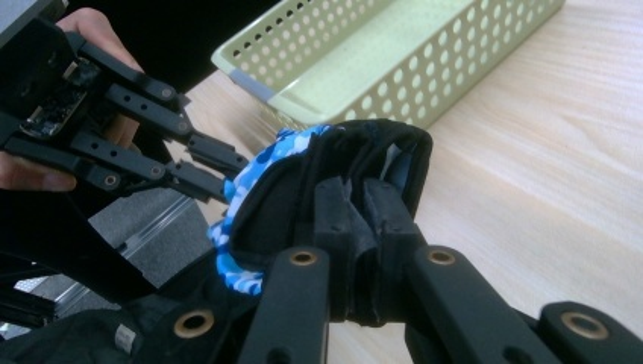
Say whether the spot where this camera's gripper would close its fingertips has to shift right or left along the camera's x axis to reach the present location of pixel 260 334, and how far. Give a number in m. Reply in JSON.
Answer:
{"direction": "left", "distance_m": 0.018}

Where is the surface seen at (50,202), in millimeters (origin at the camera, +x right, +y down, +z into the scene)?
(-344, 26, 417)

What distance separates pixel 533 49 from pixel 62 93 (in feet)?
1.15

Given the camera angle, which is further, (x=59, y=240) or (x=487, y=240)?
(x=59, y=240)

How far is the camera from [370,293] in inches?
3.13

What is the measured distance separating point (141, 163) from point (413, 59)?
7.13 inches

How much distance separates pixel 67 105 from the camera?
168mm

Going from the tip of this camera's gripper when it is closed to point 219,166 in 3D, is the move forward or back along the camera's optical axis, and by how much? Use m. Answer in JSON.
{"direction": "forward", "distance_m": 0.073}

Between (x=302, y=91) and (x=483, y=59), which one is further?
(x=302, y=91)

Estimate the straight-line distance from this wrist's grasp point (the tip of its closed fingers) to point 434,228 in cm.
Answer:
13.4

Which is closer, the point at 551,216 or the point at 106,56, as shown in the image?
the point at 106,56

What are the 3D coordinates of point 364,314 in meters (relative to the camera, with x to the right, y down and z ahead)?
(0.011, 0.033, 0.081)

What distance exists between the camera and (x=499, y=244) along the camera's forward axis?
0.664ft

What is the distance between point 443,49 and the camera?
236mm

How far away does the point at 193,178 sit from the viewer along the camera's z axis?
6.98 inches

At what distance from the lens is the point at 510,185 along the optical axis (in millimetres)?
222

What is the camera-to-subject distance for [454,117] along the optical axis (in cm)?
27.6

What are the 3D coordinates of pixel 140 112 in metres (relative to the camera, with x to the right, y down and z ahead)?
(-0.100, -0.038, 0.181)

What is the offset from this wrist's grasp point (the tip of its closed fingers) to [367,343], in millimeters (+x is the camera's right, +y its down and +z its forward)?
(19, 91, 85)

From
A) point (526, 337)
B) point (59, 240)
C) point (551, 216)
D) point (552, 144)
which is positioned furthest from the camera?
point (59, 240)

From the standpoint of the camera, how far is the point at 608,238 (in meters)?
0.18

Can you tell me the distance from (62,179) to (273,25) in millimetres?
268

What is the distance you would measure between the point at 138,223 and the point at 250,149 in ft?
4.35

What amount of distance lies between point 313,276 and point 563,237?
0.634 feet

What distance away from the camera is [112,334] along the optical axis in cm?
36.3

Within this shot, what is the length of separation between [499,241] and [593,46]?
196mm

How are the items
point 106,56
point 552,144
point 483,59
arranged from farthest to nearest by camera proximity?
point 483,59 → point 552,144 → point 106,56
